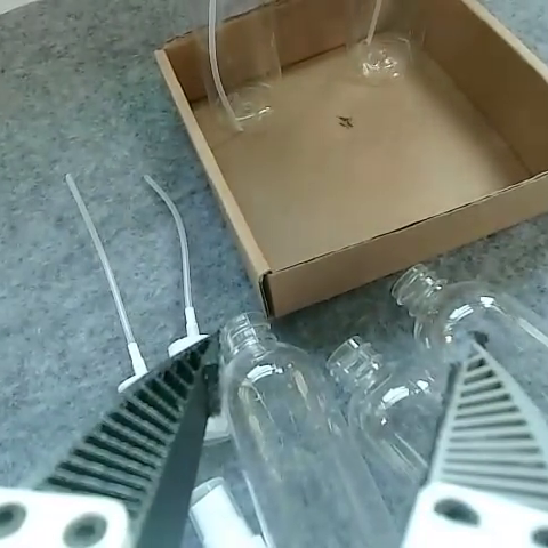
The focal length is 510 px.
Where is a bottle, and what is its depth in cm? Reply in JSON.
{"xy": [317, 497], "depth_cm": 19.3}
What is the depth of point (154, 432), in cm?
9.8
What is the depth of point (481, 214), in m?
0.209
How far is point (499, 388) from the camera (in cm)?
9.6
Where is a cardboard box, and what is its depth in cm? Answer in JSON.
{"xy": [480, 143], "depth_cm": 25.8}
